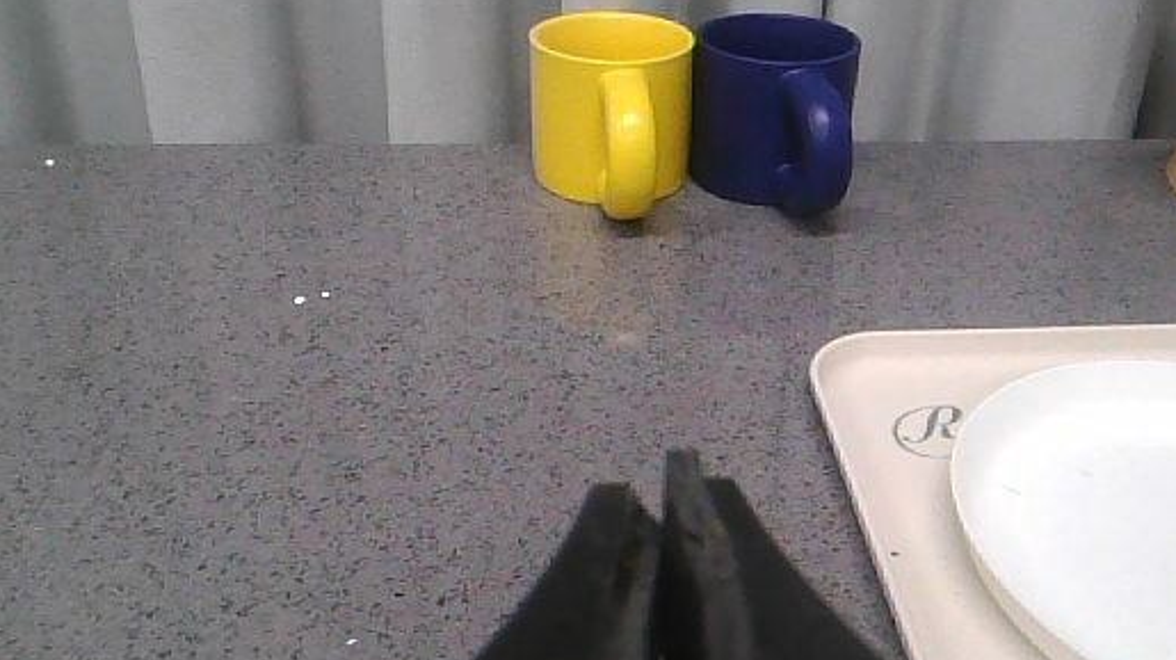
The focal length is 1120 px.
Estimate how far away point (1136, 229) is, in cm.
59.1
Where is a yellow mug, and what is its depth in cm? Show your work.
Location: (613, 71)
Endpoints: (533, 115), (688, 115)
Size in pixels = 688 - 533 = 155 px
Actual size ≈ 8.3 cm
Distance = focal length * actual size / size in pixels = 1120 * 8.3 / 155 = 60.0 cm
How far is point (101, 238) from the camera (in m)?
0.55
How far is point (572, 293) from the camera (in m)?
0.52
